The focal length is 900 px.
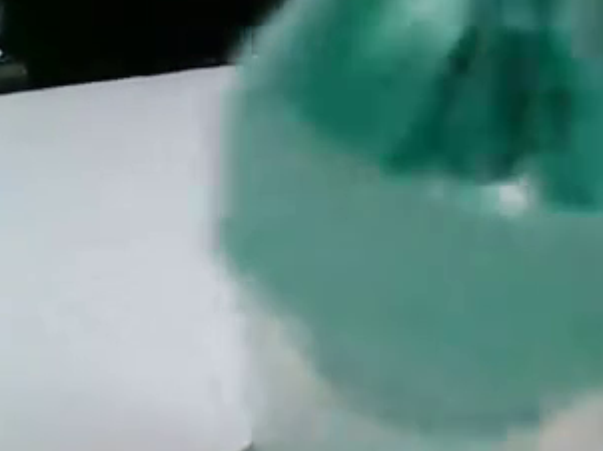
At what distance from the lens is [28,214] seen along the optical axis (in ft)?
1.34

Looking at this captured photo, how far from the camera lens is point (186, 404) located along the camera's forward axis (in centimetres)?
31.9

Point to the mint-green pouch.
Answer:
(472,230)

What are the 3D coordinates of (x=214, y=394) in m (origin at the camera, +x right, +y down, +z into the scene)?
(-0.030, 0.059, 0.322)

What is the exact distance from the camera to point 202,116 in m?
0.46

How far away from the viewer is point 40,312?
0.36 m

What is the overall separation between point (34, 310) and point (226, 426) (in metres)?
0.10

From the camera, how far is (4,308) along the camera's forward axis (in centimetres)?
36.6

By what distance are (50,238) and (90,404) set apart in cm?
9.7

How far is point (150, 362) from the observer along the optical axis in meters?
0.34

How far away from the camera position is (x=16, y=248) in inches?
15.47

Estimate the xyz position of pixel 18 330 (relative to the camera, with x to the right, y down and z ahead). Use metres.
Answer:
(-0.105, 0.040, 0.356)

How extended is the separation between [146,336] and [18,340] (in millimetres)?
47

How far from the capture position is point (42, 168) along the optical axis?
43.4cm
